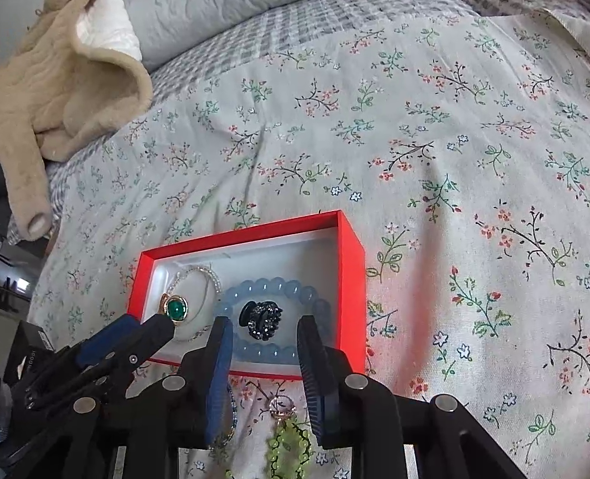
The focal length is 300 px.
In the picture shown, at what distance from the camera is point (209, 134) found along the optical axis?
39.8cm

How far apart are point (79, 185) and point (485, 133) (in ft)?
2.356

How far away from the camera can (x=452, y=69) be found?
0.281 m

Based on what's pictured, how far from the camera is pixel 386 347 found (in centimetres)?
18.7

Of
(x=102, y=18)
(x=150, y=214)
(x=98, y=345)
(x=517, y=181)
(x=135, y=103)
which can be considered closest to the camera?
(x=98, y=345)

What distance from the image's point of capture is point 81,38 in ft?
1.618

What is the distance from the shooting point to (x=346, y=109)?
1.107 ft

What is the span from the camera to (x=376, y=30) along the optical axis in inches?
12.64

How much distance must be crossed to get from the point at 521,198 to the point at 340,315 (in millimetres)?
175

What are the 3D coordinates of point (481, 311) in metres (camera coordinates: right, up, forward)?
(0.125, -0.046, 0.169)

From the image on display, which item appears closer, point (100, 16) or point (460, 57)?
point (460, 57)

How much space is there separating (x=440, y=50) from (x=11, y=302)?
8.753 feet

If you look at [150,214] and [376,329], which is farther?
[150,214]

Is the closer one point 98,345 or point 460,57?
point 98,345

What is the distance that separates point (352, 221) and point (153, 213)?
0.278 metres

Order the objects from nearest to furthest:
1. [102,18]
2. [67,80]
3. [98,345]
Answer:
[98,345]
[102,18]
[67,80]

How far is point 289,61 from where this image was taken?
36.1 cm

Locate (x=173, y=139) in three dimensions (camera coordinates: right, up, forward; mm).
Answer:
(-186, 158, 423)

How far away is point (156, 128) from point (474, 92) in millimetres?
459

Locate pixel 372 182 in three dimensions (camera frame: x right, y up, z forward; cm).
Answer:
(6.7, 4.9, 24.9)

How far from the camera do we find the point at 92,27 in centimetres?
49.8

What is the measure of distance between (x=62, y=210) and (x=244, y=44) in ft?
2.075

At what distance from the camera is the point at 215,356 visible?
0.297 feet
